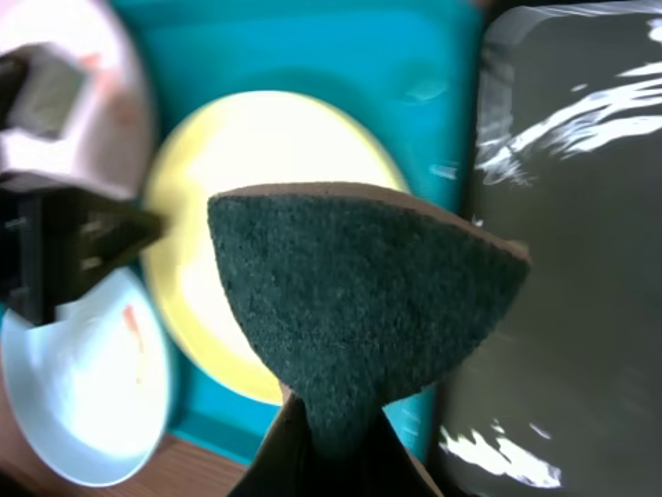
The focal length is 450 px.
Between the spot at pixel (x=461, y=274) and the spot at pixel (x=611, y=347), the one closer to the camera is the spot at pixel (x=461, y=274).
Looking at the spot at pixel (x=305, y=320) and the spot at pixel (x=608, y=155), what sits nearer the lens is the spot at pixel (x=305, y=320).
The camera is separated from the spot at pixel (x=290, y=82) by 26cm.
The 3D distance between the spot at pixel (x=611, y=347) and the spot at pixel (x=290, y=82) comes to 22cm.
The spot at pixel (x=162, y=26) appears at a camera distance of 29cm.
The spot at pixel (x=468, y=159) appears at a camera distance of 22cm.
